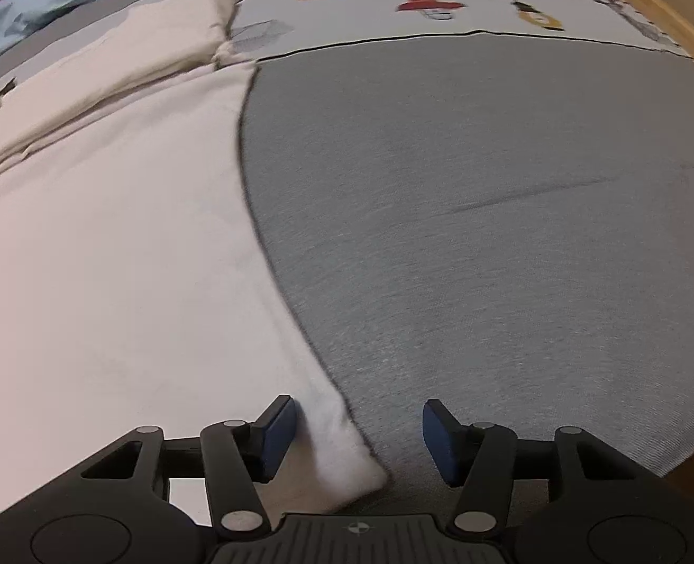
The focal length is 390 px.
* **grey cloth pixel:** (522, 224)
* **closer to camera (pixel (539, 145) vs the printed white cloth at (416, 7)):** pixel (539, 145)
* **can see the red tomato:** No.
